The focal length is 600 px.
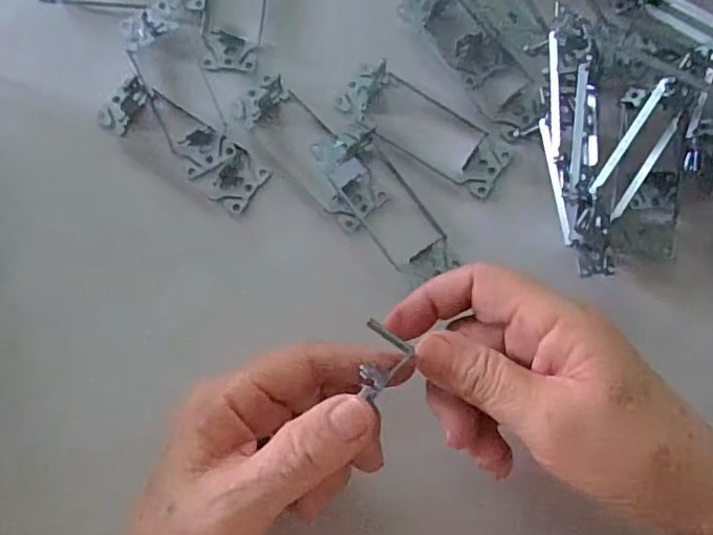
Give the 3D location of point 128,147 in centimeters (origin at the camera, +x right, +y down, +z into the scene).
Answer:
(-13.3, -7.0, 36.1)

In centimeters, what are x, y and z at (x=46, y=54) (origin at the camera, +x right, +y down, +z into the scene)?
(-18.4, -12.7, 37.2)

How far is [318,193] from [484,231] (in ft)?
0.32

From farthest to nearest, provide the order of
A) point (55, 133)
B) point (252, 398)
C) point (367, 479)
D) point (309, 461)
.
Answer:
1. point (55, 133)
2. point (367, 479)
3. point (252, 398)
4. point (309, 461)

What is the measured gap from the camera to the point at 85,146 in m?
0.36

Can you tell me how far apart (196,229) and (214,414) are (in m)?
0.14

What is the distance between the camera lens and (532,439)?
234 millimetres

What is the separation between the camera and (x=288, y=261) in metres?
0.35

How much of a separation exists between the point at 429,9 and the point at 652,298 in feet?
0.69

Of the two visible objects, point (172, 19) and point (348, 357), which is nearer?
point (348, 357)

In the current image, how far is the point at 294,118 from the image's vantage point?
356 millimetres

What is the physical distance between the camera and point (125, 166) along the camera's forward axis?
1.185 ft

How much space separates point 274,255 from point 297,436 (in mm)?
141

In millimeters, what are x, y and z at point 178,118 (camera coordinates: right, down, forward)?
(-104, -88, 361)

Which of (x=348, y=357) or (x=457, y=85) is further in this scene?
(x=457, y=85)

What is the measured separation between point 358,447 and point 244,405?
54mm

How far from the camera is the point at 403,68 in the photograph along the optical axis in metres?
0.36

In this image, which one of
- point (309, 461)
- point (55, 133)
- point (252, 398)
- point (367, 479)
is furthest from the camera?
point (55, 133)

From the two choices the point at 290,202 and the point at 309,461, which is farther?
the point at 290,202

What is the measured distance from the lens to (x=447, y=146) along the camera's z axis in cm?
35.0

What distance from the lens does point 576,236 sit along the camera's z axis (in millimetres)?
313

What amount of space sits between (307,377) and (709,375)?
22.1 centimetres

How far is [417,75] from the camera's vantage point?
35.8cm
